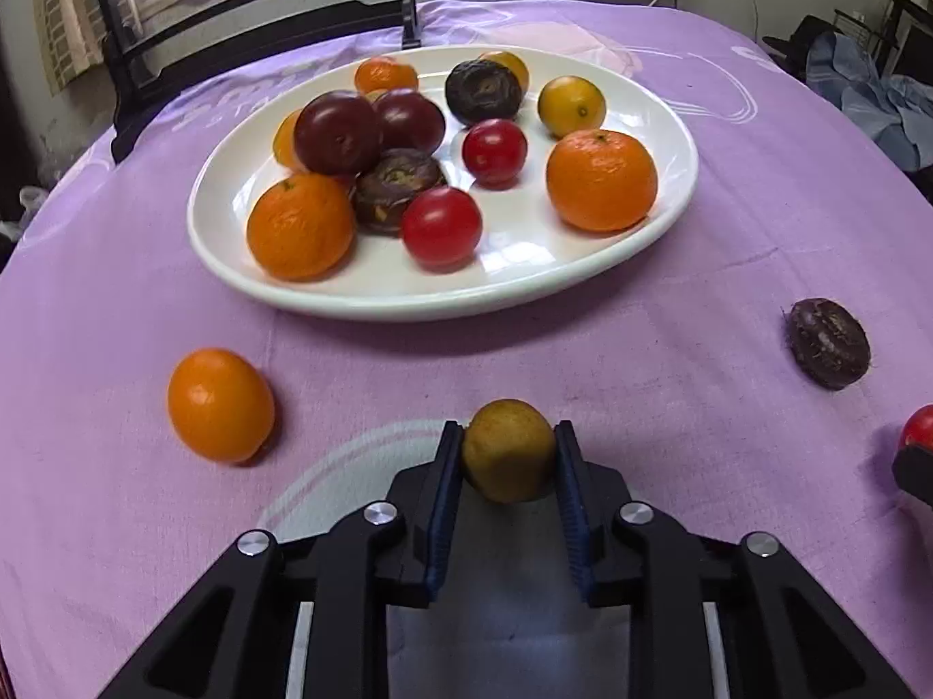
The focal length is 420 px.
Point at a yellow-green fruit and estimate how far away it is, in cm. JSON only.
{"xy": [510, 438], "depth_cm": 10.4}
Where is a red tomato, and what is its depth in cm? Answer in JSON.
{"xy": [442, 223], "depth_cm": 14.0}
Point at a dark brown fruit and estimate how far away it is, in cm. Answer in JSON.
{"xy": [828, 343], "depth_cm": 12.7}
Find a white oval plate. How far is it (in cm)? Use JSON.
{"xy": [529, 257], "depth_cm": 16.1}
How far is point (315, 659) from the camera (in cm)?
4.1
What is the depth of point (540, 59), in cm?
24.7
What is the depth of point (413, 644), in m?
0.091
